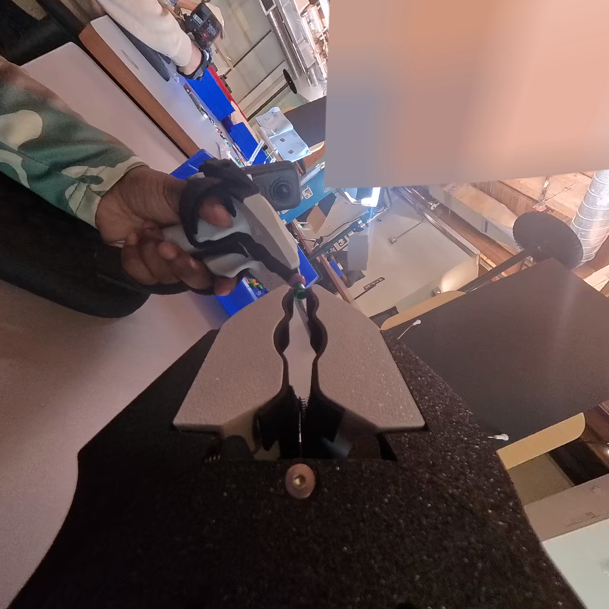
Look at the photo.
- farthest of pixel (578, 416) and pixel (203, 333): pixel (578, 416)
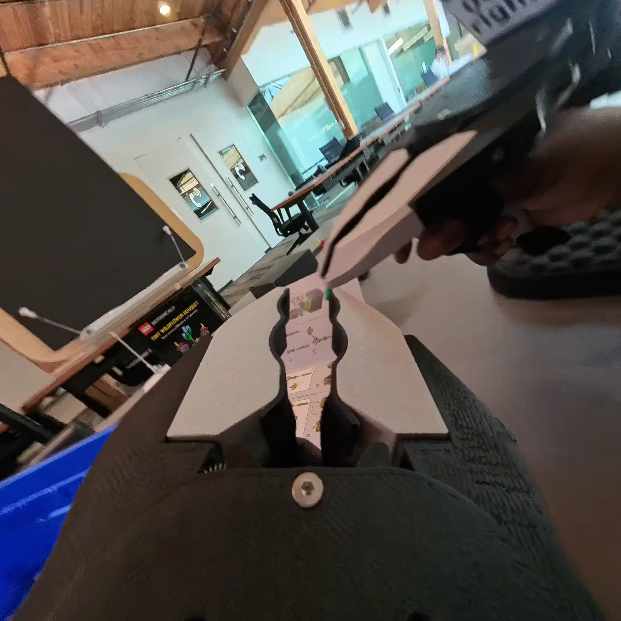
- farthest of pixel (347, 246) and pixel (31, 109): pixel (31, 109)
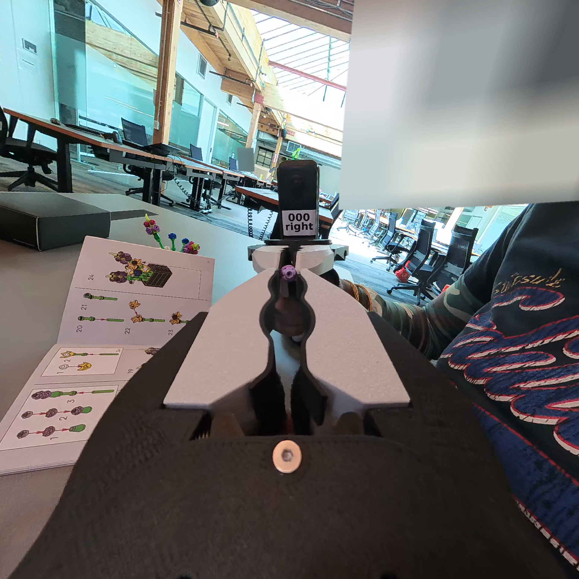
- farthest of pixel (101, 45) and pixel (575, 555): pixel (101, 45)
